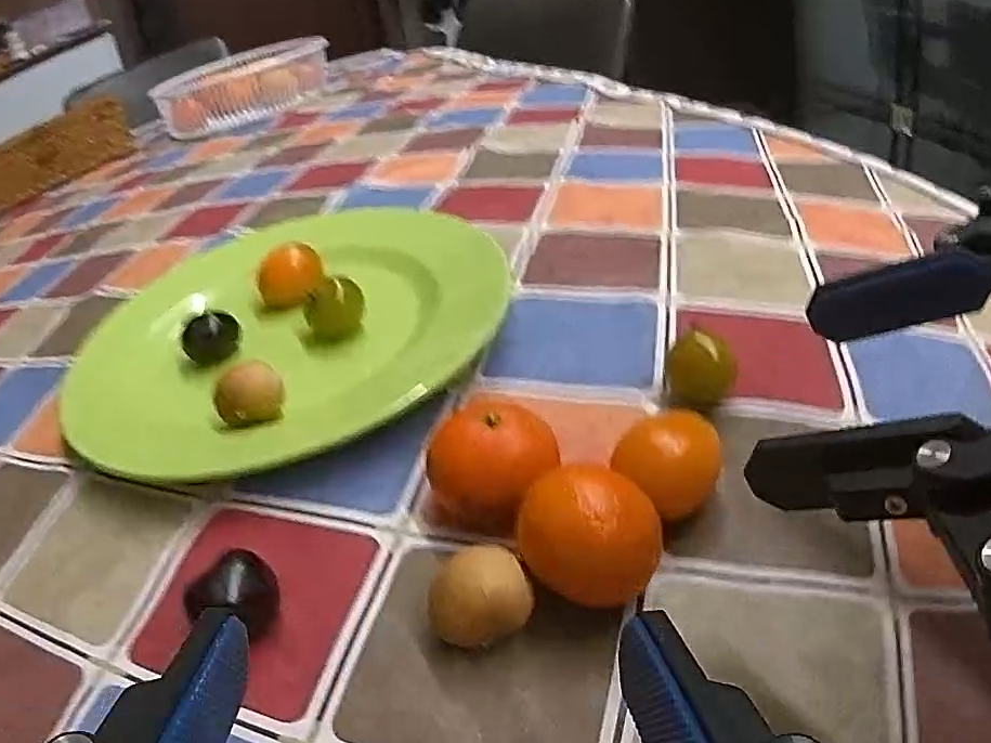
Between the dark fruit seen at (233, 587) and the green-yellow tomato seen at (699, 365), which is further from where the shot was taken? the green-yellow tomato
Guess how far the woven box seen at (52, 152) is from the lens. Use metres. approximately 0.758 m
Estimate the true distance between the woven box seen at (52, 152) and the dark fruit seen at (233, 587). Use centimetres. approximately 87.8 cm
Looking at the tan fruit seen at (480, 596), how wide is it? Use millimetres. approximately 27 mm
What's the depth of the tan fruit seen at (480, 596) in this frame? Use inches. approximately 6.4 in
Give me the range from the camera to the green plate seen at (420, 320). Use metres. approximately 0.293 m
